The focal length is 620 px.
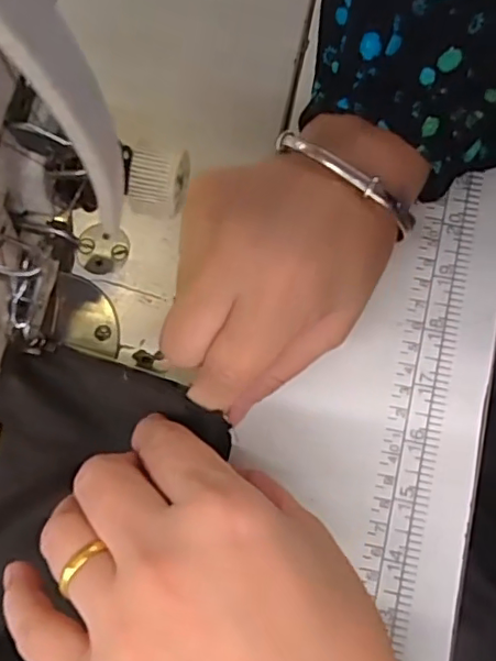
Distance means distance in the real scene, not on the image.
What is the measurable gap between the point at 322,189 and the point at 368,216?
0.79 inches

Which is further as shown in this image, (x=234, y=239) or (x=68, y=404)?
(x=68, y=404)

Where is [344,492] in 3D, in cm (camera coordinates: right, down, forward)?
(4.2, 7.2, 26.6)

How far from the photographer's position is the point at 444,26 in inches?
9.28

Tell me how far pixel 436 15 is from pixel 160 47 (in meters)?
0.138

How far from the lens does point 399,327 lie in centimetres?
28.1

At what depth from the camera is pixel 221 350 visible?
21.9 cm

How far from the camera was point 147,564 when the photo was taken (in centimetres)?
17.0

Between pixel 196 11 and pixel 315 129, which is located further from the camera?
pixel 196 11

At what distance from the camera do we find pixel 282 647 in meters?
0.167

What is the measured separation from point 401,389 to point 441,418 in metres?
0.021

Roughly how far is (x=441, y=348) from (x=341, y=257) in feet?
0.277

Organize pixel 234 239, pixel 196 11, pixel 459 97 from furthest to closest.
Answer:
1. pixel 196 11
2. pixel 459 97
3. pixel 234 239

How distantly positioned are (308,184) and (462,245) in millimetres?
99

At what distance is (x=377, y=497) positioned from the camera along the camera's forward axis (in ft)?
0.869

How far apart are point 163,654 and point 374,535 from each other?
124 millimetres

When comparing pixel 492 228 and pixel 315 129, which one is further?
pixel 492 228

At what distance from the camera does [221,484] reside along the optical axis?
0.602ft

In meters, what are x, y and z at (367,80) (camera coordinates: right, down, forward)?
(0.047, -0.096, 0.247)

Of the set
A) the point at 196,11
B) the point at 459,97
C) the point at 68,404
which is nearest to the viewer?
the point at 459,97

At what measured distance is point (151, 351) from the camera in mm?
281

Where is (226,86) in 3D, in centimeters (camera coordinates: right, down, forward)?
(-1.1, -11.8, 30.8)

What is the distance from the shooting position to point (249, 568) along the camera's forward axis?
0.171m
